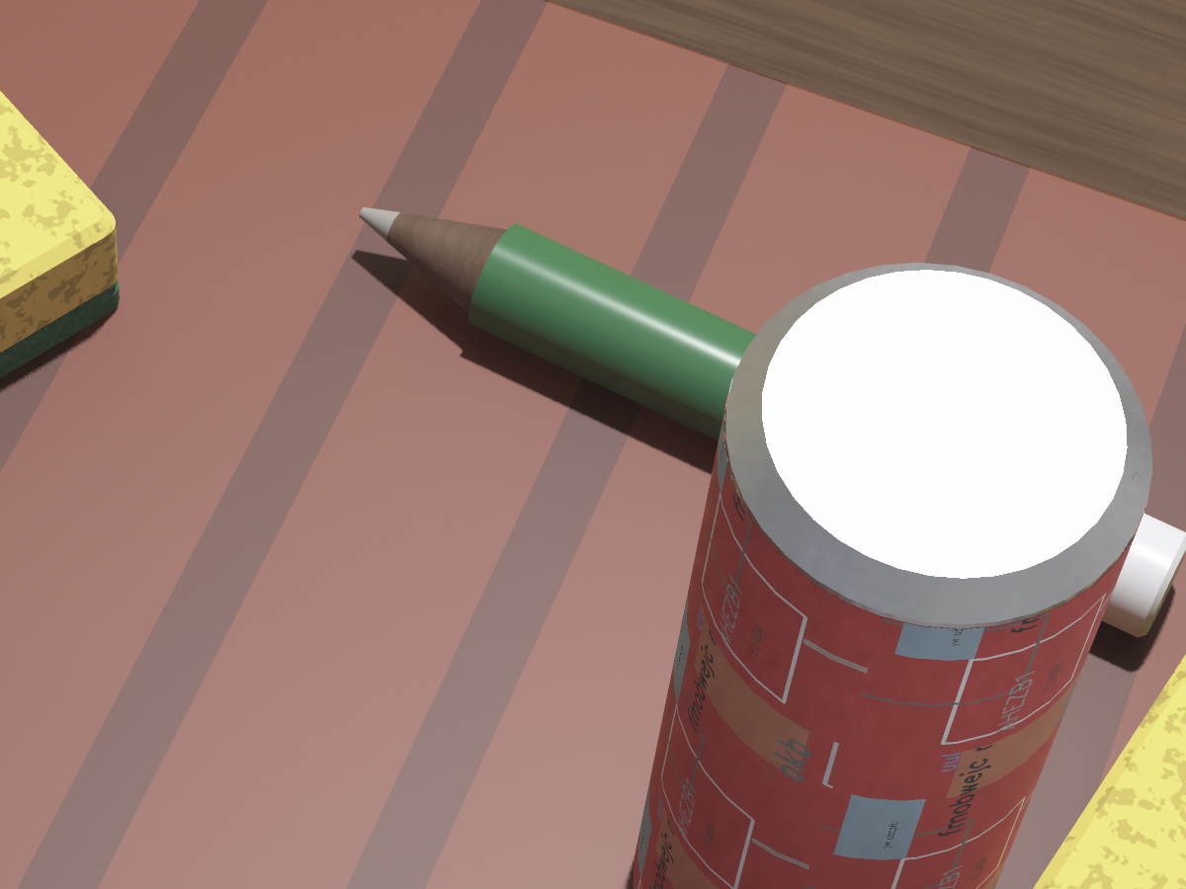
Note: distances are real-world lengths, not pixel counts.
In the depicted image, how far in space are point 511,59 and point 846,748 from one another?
214 millimetres

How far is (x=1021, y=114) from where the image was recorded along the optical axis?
1.44m

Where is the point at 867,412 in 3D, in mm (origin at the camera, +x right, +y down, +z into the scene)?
(33, -4, 438)

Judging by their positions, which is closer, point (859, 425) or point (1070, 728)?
point (859, 425)

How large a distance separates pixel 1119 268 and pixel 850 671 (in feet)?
0.65

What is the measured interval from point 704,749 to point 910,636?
0.195 ft

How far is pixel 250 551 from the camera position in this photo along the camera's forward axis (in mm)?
576

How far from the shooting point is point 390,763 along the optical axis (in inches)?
21.96

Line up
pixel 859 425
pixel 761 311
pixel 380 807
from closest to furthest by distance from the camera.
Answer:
pixel 859 425 → pixel 380 807 → pixel 761 311

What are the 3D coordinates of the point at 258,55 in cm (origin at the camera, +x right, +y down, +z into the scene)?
(-5.9, -6.8, 63.1)

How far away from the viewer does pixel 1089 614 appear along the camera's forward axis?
0.44 metres

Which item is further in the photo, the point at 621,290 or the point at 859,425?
the point at 621,290

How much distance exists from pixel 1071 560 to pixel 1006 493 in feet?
0.04

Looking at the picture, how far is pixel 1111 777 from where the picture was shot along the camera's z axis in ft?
1.74

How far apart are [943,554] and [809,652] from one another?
2.4 cm

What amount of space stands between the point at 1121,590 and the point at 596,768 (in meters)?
0.09

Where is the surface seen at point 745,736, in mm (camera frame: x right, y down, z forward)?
(20, 38, 468)

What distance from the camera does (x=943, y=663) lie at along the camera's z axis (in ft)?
1.43

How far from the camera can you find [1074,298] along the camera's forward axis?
0.62 metres

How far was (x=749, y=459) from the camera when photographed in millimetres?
436

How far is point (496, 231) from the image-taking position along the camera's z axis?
23.43 inches

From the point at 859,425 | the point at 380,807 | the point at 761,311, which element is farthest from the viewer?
the point at 761,311

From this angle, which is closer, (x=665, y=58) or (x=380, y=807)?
(x=380, y=807)
